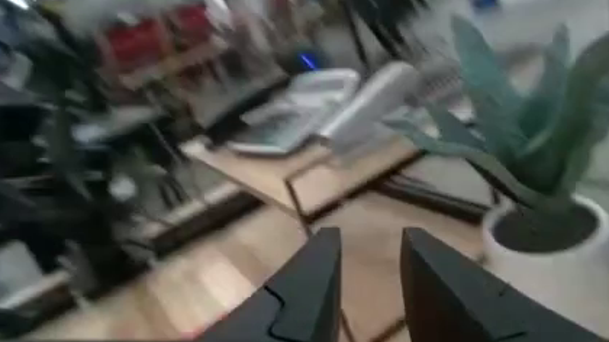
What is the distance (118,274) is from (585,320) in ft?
2.053

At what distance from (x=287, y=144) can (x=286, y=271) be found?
42.8 cm

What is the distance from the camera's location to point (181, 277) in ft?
2.258

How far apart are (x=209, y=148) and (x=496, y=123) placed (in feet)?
1.387

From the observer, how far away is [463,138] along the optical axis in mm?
321

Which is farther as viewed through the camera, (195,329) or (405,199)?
(405,199)

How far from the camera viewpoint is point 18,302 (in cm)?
75.5

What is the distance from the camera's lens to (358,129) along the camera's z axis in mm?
427

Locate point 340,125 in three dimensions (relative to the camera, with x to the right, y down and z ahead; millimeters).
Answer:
(32, -41, 422)

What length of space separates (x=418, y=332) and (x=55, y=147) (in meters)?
0.492

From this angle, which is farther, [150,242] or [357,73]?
[150,242]

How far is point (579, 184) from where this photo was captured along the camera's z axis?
325mm

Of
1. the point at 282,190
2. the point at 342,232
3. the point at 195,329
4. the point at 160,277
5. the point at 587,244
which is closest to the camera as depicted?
the point at 587,244

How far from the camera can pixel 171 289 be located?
66.7 centimetres

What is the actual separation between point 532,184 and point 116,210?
23.70 inches

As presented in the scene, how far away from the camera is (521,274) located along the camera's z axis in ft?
1.176

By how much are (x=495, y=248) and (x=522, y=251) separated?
0.076ft

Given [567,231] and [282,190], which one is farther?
[282,190]

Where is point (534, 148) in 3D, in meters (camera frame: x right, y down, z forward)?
(0.151, -0.015, 0.301)

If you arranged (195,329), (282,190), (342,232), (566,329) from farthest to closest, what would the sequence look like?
(342,232), (195,329), (282,190), (566,329)

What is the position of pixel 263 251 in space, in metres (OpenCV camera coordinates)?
(-0.058, 0.114, 0.673)

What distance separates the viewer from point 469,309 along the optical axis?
0.067 m

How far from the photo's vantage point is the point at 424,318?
9.0 centimetres
